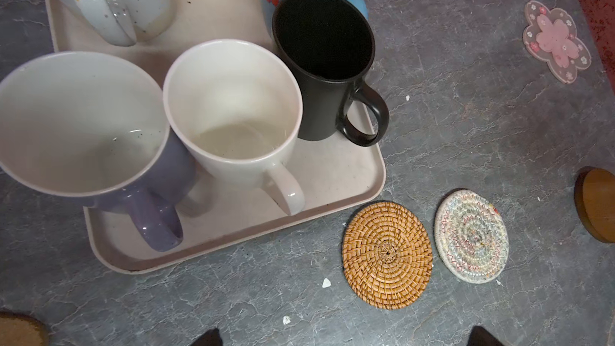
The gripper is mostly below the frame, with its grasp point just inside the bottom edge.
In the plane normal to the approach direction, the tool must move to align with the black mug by 1.7 cm to the left and 10.9 cm up.
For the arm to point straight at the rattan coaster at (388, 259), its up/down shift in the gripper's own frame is 8.8 cm down.
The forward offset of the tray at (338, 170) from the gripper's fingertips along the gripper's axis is 20.1 cm.
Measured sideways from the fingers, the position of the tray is 0.4 cm to the left.
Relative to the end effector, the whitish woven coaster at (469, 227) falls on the right.
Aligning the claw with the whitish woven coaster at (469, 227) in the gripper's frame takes 15.7 cm to the right and 8.0 cm down.
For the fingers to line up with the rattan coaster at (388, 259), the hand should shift 5.0 cm to the right.
